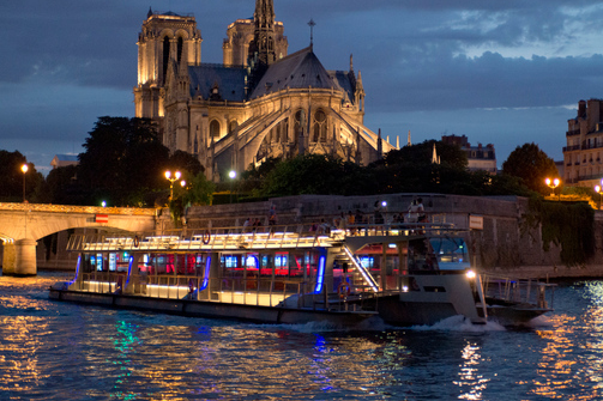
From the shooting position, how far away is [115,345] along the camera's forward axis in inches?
1041

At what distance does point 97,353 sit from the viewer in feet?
81.0

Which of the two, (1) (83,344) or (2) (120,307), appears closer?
(1) (83,344)

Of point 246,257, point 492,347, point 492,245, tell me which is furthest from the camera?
point 492,245

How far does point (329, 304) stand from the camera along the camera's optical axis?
1182 inches

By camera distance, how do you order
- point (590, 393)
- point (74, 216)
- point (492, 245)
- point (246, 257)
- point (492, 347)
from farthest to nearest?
point (74, 216) > point (492, 245) > point (246, 257) > point (492, 347) > point (590, 393)

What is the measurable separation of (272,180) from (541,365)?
53.9m

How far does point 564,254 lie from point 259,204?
19899 mm

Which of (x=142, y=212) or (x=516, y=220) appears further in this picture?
(x=142, y=212)

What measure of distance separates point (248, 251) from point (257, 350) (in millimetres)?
9902

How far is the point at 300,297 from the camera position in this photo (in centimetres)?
3122

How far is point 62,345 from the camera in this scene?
26745 mm

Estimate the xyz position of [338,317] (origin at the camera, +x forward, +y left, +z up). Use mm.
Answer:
(29539, -1139, -3600)

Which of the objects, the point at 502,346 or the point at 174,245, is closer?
the point at 502,346

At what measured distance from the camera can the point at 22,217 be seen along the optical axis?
219 ft

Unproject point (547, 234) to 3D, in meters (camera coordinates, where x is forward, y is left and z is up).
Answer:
(59.36, -15.31, -2.09)

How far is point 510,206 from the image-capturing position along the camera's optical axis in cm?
5740

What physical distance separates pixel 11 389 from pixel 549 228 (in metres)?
45.8

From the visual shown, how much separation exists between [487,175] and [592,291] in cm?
2354

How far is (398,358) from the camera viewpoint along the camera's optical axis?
2333cm

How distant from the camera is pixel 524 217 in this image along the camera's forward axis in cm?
5817

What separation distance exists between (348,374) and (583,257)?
1729 inches

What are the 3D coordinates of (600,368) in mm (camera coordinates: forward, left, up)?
(21956, -6910, -3891)
